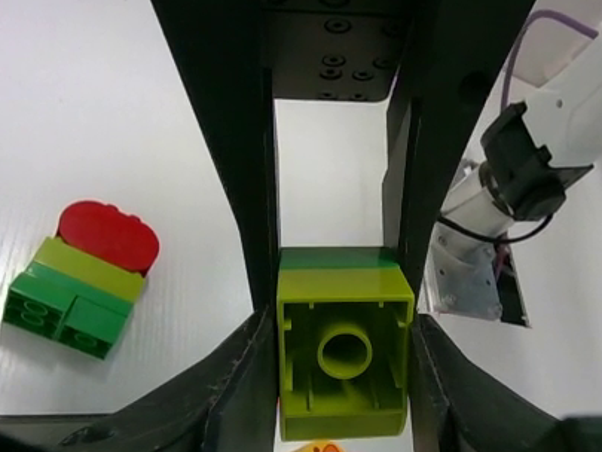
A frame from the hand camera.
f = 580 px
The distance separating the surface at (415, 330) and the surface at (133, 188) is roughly 366mm.
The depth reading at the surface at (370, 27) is 152mm.
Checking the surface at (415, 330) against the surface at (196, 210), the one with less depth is the surface at (415, 330).
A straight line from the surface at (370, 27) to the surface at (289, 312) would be 76mm long.
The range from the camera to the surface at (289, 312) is 142mm.
